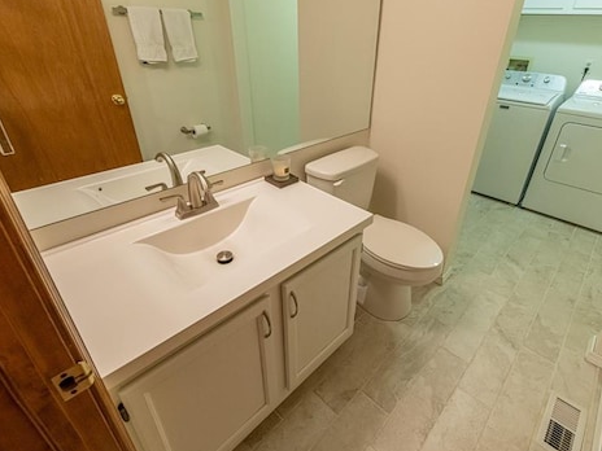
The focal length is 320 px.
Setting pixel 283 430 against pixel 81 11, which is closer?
pixel 81 11

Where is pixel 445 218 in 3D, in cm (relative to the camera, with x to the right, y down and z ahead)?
(89, -5, 188)

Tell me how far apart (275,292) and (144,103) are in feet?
2.73

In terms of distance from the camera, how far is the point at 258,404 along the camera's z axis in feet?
4.11

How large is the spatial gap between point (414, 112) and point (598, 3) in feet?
6.64

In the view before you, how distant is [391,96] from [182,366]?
1.67m

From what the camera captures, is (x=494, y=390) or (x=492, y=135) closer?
(x=494, y=390)

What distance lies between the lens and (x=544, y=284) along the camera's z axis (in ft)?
6.72

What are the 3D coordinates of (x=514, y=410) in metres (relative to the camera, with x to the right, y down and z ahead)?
(0.97, 0.83, 1.41)

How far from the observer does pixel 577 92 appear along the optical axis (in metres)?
2.50

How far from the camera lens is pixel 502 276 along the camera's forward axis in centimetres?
213

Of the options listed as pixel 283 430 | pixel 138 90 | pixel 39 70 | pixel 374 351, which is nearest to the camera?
pixel 39 70

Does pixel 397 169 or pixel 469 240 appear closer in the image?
pixel 397 169

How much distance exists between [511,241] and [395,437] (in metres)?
1.85

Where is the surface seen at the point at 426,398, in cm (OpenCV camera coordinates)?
(59, 80, 149)

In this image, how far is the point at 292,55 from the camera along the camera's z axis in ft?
5.30

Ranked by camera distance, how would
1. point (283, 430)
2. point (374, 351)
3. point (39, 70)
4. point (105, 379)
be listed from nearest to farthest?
point (105, 379) < point (39, 70) < point (283, 430) < point (374, 351)

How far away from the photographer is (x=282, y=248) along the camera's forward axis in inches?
42.9

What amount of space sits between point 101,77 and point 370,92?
136 centimetres

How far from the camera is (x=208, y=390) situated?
3.34 feet

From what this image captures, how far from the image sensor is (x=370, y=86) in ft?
6.08

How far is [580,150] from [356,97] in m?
1.95

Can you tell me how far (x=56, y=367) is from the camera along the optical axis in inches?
21.2
